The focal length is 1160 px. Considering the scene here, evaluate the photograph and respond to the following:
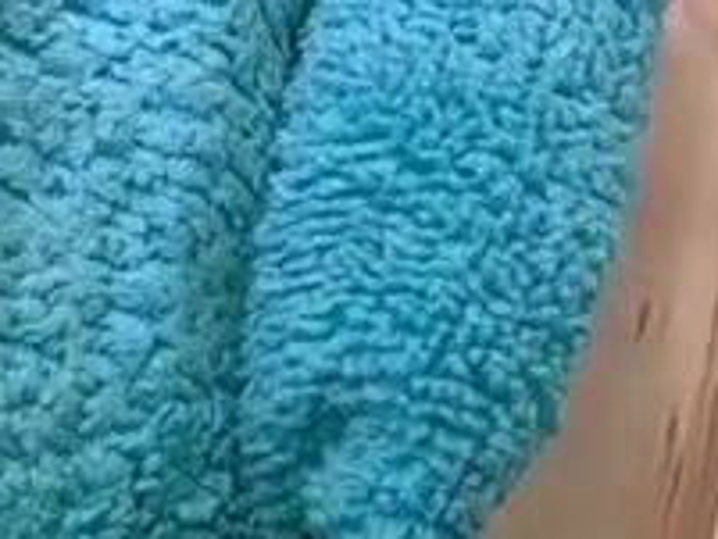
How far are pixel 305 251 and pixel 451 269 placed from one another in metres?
0.013

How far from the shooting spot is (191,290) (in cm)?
10.7

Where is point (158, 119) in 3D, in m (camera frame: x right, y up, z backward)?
(-0.019, 0.014, -0.110)

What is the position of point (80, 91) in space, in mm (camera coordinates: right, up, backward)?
(-26, 16, -109)

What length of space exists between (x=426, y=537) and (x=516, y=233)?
28 mm

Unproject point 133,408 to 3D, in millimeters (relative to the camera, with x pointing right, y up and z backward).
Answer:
(-20, -12, -102)

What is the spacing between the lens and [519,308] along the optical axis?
0.326 feet

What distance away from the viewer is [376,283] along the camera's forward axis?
0.099 m

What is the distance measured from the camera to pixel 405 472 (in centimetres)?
9.1

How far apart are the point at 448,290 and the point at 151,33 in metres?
0.039

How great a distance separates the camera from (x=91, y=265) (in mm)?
104

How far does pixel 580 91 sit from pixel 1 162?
5.3cm

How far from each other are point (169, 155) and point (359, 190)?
0.019m

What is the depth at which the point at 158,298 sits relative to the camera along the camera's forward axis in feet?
0.346

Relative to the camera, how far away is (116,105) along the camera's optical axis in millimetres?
110

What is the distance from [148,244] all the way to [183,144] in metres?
0.011

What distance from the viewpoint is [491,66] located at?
0.109 m

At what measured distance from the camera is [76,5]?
0.111 metres
